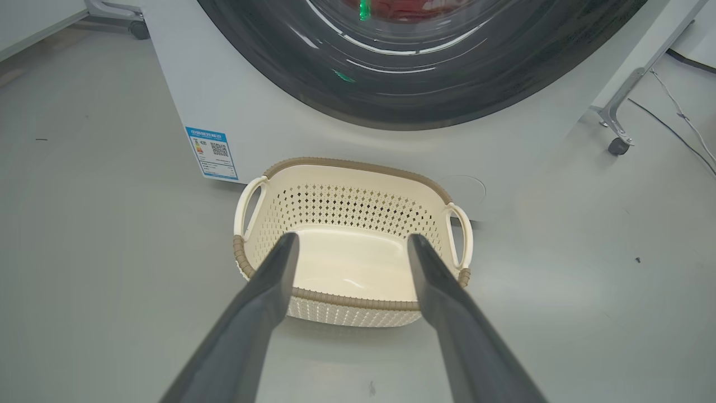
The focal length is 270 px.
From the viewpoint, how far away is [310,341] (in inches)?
14.91

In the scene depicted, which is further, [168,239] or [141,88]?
[141,88]

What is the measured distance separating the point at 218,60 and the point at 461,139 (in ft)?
1.095

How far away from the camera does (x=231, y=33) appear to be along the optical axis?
0.281 meters

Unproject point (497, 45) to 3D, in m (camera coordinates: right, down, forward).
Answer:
(0.141, -0.172, 0.273)

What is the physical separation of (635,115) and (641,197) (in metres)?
0.642

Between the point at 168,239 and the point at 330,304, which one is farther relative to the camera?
the point at 168,239

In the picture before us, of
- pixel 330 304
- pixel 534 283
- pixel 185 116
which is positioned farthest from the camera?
pixel 534 283

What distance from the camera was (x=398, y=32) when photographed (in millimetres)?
303

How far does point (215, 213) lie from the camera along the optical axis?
1.513 ft

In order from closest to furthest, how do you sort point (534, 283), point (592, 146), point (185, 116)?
point (185, 116), point (534, 283), point (592, 146)

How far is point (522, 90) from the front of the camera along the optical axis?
29.2 centimetres

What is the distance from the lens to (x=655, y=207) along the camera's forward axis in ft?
2.370

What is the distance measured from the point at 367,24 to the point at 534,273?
530mm

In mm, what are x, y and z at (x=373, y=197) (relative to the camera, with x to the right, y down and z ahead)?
(23, -26, 438)

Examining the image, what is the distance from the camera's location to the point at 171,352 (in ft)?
1.079

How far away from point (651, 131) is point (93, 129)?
69.87 inches

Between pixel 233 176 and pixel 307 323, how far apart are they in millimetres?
276

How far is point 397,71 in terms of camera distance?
0.995ft

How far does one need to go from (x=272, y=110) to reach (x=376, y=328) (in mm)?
348

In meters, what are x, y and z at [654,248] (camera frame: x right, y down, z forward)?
(0.708, 0.082, 0.621)

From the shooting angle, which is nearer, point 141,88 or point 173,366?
point 173,366

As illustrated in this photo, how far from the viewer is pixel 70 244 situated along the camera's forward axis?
14.55 inches
